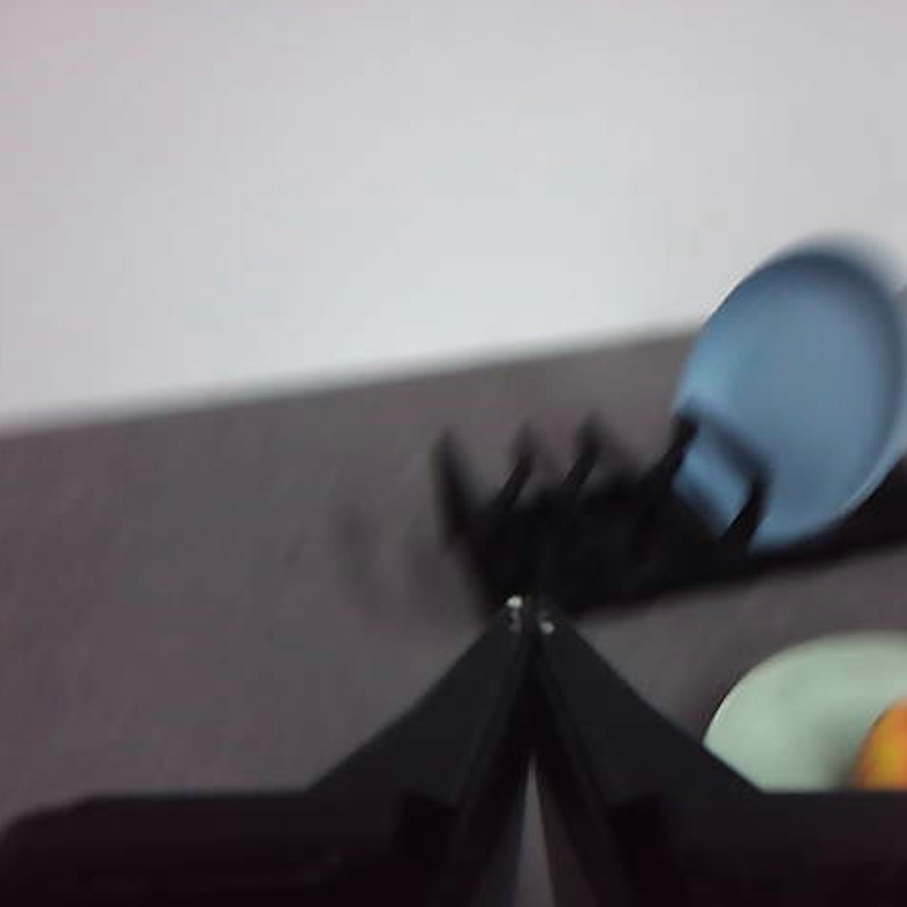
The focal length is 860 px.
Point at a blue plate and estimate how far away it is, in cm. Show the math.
Pixel: (804, 369)
Endpoints: (690, 502), (898, 294)
Span in the image = √((898 − 690)² + (502 − 294)²) = 294 px
Physical span ≈ 17.8 cm
Distance from the camera = focal length × physical span / span in the image = 860 × 17.8 / 294 = 52.1 cm
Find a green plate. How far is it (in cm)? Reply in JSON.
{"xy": [794, 718], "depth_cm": 42.0}
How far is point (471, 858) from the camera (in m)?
0.08
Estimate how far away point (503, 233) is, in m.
0.81
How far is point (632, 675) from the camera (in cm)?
45.6
